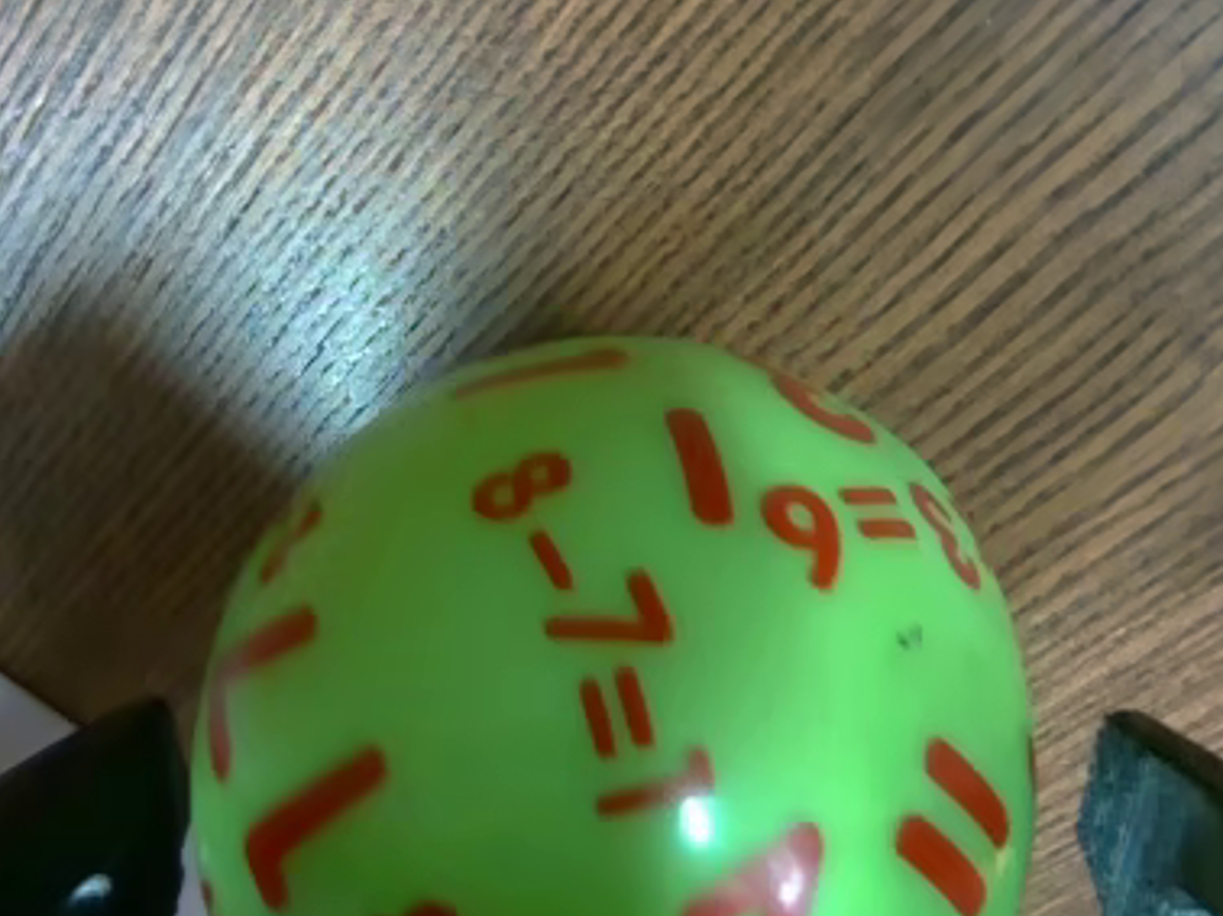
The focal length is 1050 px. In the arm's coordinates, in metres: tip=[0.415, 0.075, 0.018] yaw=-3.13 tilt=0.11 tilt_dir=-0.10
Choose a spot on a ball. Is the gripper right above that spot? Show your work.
Ball: pixel (616, 713)
Spot straight below the gripper: (681, 569)
Error right in the image ≈ 0.001 m
Error up in the image ≈ 0.027 m, ignoring height (the point only appears below the landing spot because of the viewpoint)
Image right, in the arm's axes = (cos(yaw), sin(yaw)) = (cos(-3.13), sin(-3.13)) = (-1.000, -0.012)
Image up, in the arm's axes = (-sin(yaw), cos(yaw)) = (0.012, -1.000)
Move = error right × image right + error up × image up = 0.001 × (-1.000, -0.012) + 0.027 × (0.012, -1.000) = (-0.001, -0.027) m
New position = tip + move = (0.415, 0.075) + (-0.001, -0.027) = (0.414, 0.048) m
Length of the move = √((-0.001)² + (-0.027)²) = 0.027 m
Lined up (within 0.02 m)? 0.027 ≥ 0.02, so no
